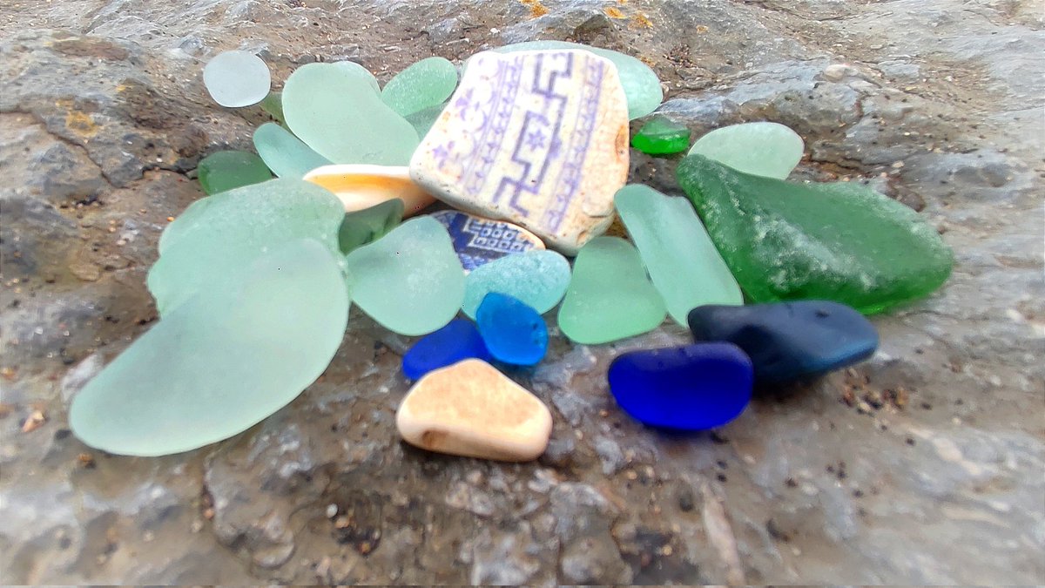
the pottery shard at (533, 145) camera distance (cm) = 17
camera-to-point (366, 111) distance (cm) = 18
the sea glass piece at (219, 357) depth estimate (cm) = 12
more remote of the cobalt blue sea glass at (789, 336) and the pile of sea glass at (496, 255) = pile of sea glass
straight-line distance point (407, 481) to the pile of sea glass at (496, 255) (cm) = 5
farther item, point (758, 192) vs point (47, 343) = point (758, 192)
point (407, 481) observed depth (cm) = 12
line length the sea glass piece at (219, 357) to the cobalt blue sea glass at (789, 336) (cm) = 9
